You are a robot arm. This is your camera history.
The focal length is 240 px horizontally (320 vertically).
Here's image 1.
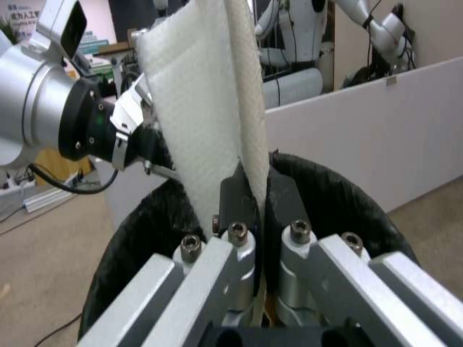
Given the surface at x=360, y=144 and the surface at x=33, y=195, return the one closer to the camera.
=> the surface at x=360, y=144
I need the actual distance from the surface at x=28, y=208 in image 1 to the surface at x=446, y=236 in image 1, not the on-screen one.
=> 222.5 cm
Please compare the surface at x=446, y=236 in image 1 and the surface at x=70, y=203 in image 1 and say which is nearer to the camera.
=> the surface at x=446, y=236 in image 1
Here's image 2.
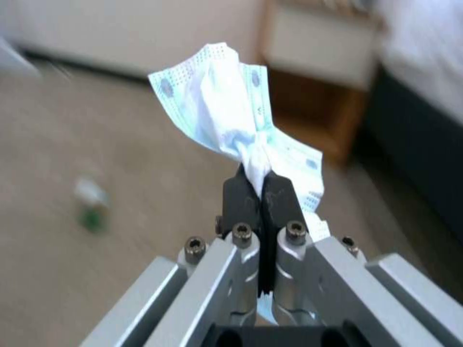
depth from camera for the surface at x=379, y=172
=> 98.5 cm
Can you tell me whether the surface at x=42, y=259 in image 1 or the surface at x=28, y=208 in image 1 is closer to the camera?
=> the surface at x=42, y=259 in image 1
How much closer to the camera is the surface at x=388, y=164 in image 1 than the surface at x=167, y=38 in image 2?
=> 21.0 cm
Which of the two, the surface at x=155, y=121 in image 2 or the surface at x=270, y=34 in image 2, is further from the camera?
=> the surface at x=155, y=121 in image 2
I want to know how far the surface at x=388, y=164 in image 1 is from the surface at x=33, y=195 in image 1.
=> 217.6 cm
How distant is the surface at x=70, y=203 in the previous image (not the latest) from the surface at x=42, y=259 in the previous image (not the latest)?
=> 51.7 cm
